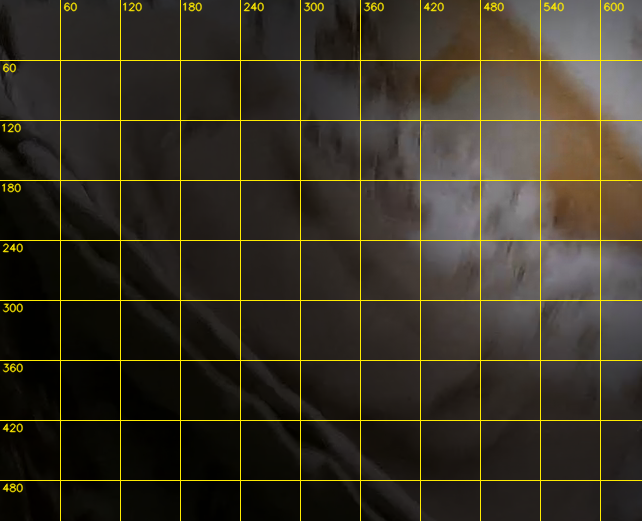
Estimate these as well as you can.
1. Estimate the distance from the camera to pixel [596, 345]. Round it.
As far as I can tell, pixel [596, 345] is 61 centimeters from the camera.
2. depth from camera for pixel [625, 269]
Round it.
From the lens, pixel [625, 269] is about 72 centimeters away.
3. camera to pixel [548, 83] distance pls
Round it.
From the viewpoint of this photo, pixel [548, 83] is 80 centimeters away.
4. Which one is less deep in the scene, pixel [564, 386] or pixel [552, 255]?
Between pixel [564, 386] and pixel [552, 255], the one that comes first in depth is pixel [564, 386].
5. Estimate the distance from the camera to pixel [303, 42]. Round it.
From the viewpoint of this photo, pixel [303, 42] is 77 centimeters away.
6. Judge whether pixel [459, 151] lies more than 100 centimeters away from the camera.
nope
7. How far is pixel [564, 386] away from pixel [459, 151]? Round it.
distance from pixel [564, 386] to pixel [459, 151] is roughly 32 centimeters
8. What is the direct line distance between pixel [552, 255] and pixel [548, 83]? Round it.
Taking depth into account, pixel [552, 255] and pixel [548, 83] are 23 centimeters apart.
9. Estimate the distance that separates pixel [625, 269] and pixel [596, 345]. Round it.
The direct distance between pixel [625, 269] and pixel [596, 345] works out to 15 centimeters.
